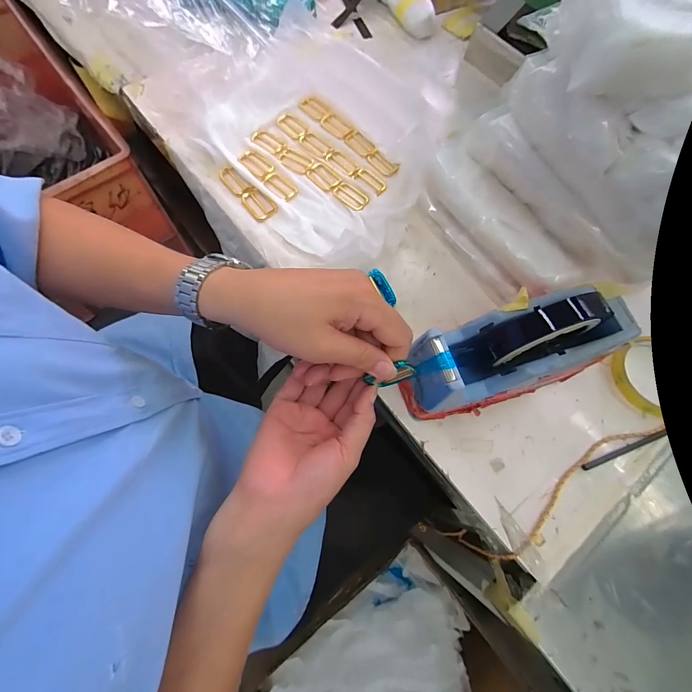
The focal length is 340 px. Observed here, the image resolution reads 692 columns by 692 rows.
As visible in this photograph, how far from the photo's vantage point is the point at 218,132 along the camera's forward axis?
1.455ft

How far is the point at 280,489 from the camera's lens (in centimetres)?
25.1

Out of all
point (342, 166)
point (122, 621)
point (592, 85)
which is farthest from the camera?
point (342, 166)

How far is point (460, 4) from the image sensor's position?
59.9cm

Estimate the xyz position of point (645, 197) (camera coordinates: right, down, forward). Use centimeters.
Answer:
(22.9, -11.4, 26.4)

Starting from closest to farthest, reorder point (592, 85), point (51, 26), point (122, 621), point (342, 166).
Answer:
point (122, 621) → point (592, 85) → point (342, 166) → point (51, 26)

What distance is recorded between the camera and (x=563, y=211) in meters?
0.339

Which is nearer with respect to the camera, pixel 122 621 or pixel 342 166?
pixel 122 621

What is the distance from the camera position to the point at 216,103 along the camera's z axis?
0.445m

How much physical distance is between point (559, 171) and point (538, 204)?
0.160 feet

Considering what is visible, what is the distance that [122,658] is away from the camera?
177 millimetres

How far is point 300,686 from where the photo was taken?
1.880 ft

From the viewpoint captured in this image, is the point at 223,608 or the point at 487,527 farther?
the point at 487,527

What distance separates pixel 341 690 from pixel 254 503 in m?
0.606

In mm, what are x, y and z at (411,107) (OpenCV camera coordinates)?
(87, -317, 458)

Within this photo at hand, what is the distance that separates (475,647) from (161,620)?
72.8 centimetres

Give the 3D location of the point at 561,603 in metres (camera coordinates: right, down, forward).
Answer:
(0.187, 0.223, 0.299)

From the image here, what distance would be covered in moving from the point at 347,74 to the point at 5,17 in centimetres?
142.2

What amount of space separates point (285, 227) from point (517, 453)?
36.1cm

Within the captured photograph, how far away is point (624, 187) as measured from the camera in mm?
269

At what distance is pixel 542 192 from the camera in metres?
0.350

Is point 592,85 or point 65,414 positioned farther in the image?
point 592,85

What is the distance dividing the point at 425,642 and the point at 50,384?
0.733 m
